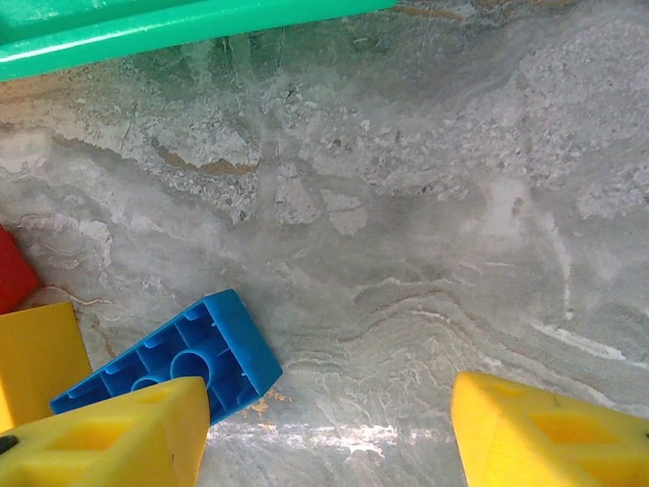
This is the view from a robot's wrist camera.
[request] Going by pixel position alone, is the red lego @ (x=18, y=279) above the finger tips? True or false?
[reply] True.
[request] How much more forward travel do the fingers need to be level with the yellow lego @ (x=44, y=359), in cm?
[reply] 3.1
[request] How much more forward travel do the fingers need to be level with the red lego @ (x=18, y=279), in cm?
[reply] 5.1
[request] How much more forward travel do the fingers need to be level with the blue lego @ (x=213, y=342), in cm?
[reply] 2.6
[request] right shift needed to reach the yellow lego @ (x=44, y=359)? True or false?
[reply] False.
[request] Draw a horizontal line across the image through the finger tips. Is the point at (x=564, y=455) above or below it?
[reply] Below.
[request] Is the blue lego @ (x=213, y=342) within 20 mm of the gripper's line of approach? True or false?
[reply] False.
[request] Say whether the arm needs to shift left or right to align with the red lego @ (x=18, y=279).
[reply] left
